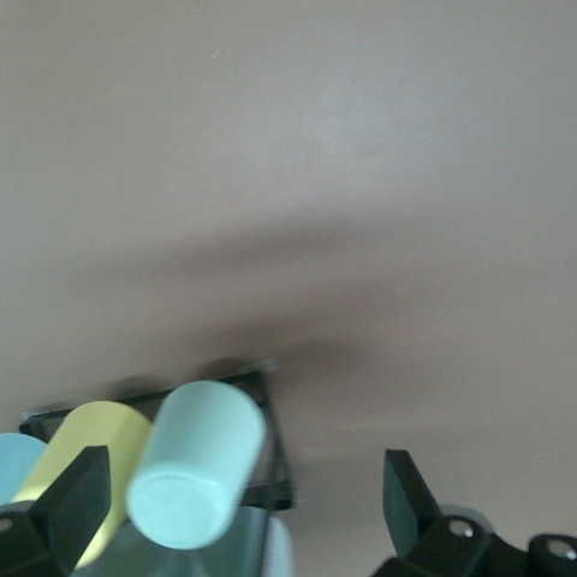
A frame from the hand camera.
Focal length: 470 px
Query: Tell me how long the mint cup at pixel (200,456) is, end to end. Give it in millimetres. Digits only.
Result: 102
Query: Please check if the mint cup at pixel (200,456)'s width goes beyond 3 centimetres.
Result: yes
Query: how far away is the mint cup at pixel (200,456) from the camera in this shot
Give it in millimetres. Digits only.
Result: 260
